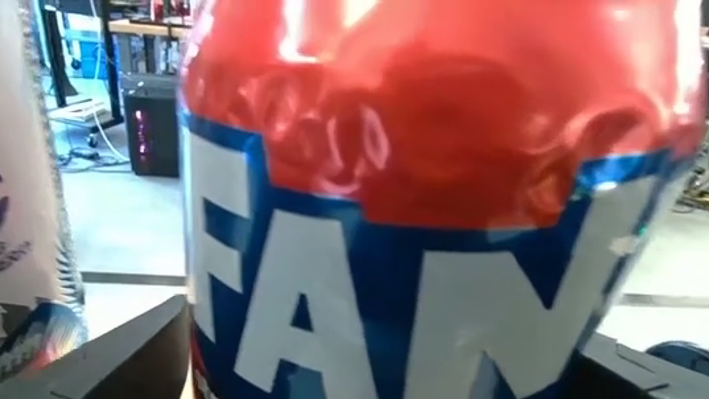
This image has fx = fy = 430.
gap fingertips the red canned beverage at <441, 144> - 7 cm
